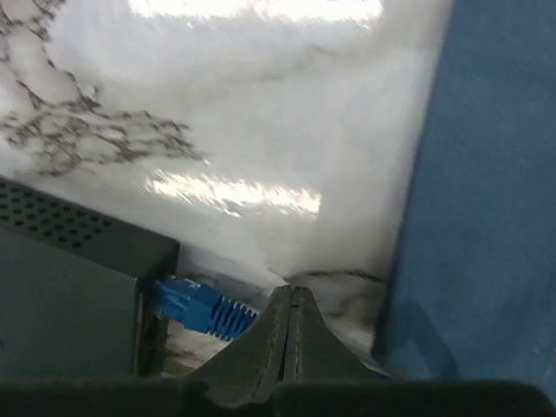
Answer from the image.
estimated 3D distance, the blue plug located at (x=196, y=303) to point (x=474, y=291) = 8.2 cm.
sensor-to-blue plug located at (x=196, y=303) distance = 14.5 cm.
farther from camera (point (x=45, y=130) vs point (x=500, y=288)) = Point (x=45, y=130).
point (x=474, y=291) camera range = 11.9 cm.
